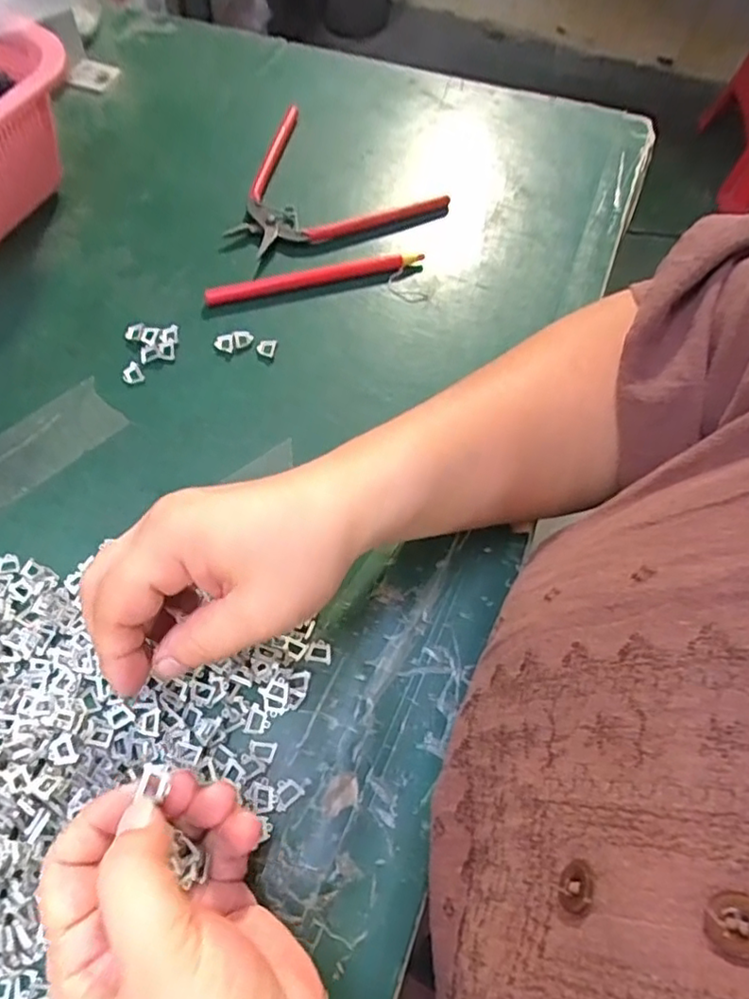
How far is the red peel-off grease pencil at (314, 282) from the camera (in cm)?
39.9
